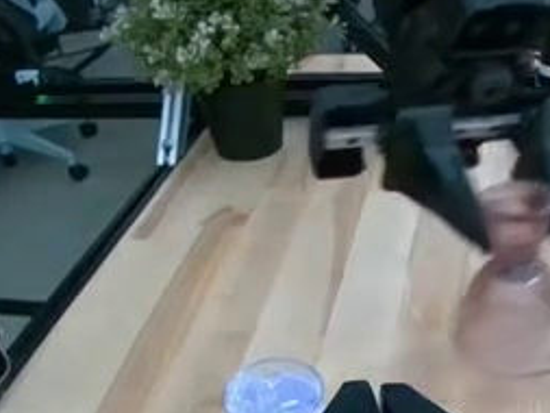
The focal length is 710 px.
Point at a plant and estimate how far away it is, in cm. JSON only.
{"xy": [222, 20], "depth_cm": 53.5}
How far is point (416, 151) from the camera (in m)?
0.361
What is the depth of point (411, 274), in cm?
49.7
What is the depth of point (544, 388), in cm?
39.9
